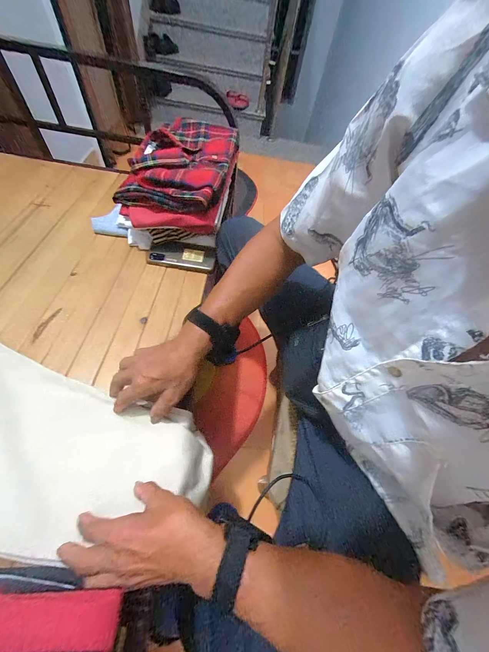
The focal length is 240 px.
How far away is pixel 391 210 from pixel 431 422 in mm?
173

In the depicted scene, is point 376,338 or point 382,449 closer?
point 376,338

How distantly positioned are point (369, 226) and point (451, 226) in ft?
0.204

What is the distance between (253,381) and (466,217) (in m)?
0.737

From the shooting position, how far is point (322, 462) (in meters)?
0.372

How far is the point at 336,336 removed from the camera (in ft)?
0.848

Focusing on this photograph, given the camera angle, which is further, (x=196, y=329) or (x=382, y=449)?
(x=196, y=329)

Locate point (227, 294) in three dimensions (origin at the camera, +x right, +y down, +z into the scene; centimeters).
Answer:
(-2.6, -4.6, 34.8)

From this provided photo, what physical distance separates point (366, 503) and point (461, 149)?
1.318 ft

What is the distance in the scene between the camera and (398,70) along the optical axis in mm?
175

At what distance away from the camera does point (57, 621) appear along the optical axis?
200 millimetres

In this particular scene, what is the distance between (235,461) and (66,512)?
45.2 centimetres

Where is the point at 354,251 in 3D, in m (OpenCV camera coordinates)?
(0.104, -0.070, 0.224)

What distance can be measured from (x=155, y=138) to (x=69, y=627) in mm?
834

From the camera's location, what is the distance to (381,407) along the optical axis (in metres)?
0.243

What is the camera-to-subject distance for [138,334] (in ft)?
1.546

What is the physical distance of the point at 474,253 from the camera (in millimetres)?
155

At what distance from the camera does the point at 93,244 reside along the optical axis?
1.951ft

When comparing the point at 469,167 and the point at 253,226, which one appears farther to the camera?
the point at 253,226

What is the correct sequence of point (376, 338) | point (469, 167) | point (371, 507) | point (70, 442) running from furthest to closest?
point (70, 442) > point (371, 507) > point (376, 338) > point (469, 167)

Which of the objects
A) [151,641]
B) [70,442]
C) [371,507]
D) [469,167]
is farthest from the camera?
[151,641]

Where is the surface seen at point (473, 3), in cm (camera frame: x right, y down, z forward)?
(13.4, -18.9, 13.9)

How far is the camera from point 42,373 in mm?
403
